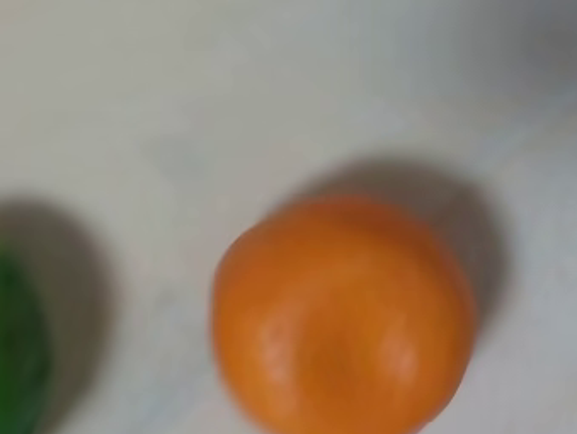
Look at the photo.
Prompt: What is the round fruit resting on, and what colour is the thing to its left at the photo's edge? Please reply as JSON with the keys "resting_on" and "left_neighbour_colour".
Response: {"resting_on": "a pale surface", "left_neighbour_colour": "green"}

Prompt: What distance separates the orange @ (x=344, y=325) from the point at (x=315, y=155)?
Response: About 4.9 cm apart.

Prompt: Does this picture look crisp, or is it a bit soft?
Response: The picture looks soft and somewhat blurry.

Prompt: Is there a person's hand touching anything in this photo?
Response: No, no hand is visible.

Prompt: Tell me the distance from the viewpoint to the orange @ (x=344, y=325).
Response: It's 22.9 cm away.

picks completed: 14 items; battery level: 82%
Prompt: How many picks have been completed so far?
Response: 14 items

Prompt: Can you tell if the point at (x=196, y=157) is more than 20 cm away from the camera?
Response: yes

